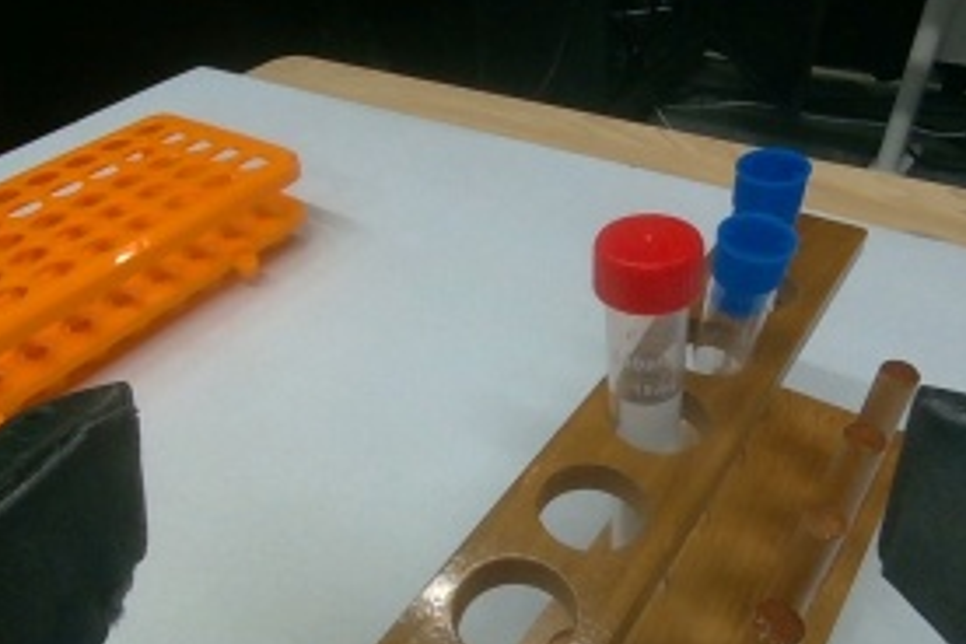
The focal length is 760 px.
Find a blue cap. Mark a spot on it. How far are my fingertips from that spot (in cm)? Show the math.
Where the fingertips would meet: at (492, 414), depth ≈ 11.2 cm
Blue cap: at (750, 257), depth ≈ 15.8 cm
Ahead = object depth - fingertip depth = 15.8 - 11.2 = 4.6 cm
Right of the fingertips ≈ 5.7 cm
Down from the fingertips ≈ -3.0 cm
Distance = sqrt(ahead^2 + right^2 + down^2) = sqrt(4.6^2 + 5.7^2 + (-3.0)^2) = 7.9 cm
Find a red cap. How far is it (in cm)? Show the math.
Location: (649, 243)
Edges: (596, 264), (701, 264)
Size in pixels = 701 - 596 = 105 px
True size ≈ 1.9 cm
Distance from the camera = focal length * true size / size in pixels = 760 * 1.9 / 105 = 13.8 cm
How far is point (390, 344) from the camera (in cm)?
33.8
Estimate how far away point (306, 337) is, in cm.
34.7
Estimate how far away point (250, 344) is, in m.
0.348
